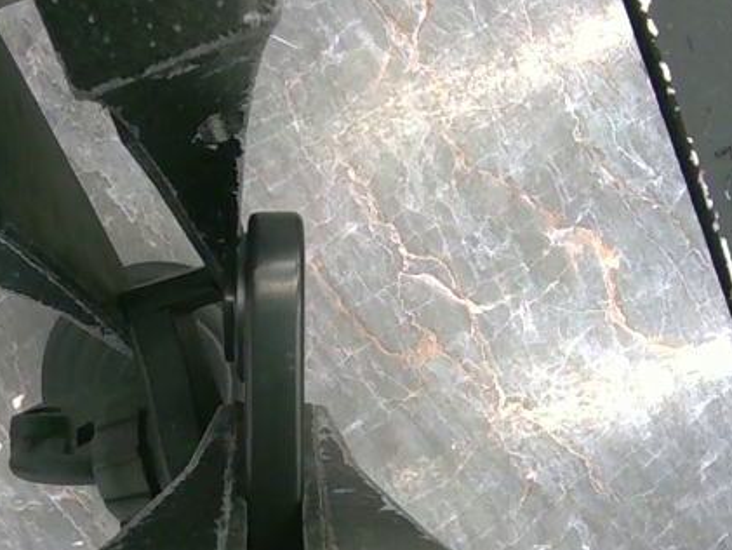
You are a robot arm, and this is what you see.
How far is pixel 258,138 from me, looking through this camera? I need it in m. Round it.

0.36 m

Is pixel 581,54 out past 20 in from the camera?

No

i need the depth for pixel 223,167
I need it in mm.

125 mm

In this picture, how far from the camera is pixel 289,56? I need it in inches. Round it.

14 in

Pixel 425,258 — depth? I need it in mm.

356 mm

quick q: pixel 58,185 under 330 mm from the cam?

Yes

